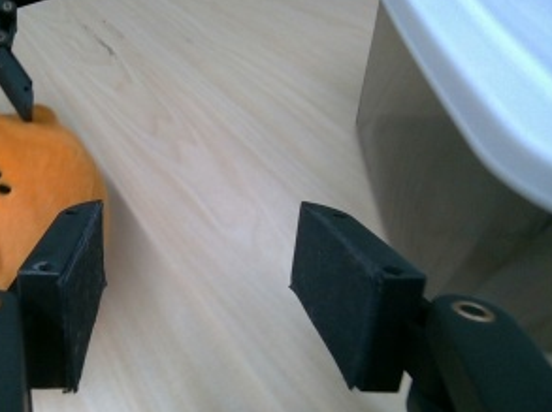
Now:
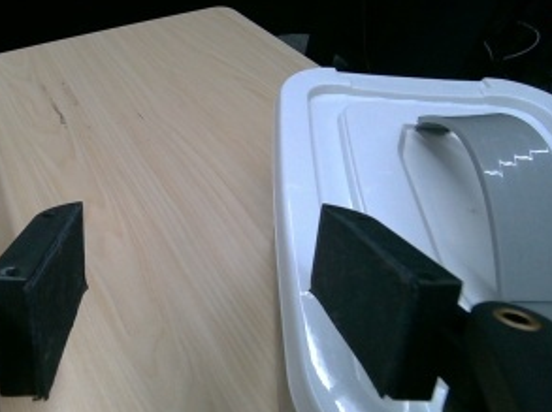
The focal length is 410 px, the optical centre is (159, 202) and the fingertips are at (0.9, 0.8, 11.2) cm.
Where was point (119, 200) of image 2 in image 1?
[186, 113]
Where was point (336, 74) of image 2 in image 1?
out of view
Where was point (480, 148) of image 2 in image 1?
out of view
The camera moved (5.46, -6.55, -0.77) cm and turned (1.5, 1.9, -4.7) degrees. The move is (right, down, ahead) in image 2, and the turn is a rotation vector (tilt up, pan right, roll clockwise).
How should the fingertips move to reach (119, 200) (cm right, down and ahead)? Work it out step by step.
Match in image 1: (186, 113)
Lens distortion: small
With the camera's turn undone = (186, 113) rotated by (-1.5, -1.9, 4.7) degrees = (179, 126)
Shift in y = 126 - 200 = -74 px
Pixels from centre = 126 - 202 = -76 px
Depth = (focal length · move down - pixels from centre · move ahead) / shift = (410 · (-6.55) - (-76) · (-0.77)) / (-74) = (-2685.5 - 58.52) / (-74) = -2744.02 / (-74) = 37.1 cm
Right of the camera = (x - centre x) · depth / focal length = (119 - 159) · 37.1 / 410 = -3.6 cm
Down from the camera = (y - centre y) · depth / focal length = (200 - 202) · 37.1 / 410 = -0.2 cm
Offset = (right, down, depth) - fingertips = (-3.6, -0.2, 37.1) - (0.9, 0.8, 11.2) = (-4.5, -1.0, 25.9) cm
If I closed now, would that point be between the fingertips? no
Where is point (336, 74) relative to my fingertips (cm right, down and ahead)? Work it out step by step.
Match in image 1: out of view, so can't triangulate
Depth ≈ 26.2 cm
Right of the camera = (x - centre x) · depth / focal length = (336 - 159) · 26.2 / 410 = 11.3 cm
Down from the camera = (y - centre y) · depth / focal length = (74 - 202) · 26.2 / 410 = -8.2 cm
Offset = (right, down, depth) - fingertips = (11.3, -8.2, 26.2) - (0.9, 0.8, 11.2) = (10.4, -9.0, 15.0) cm
If I closed now, would that point be between the fingertips? no
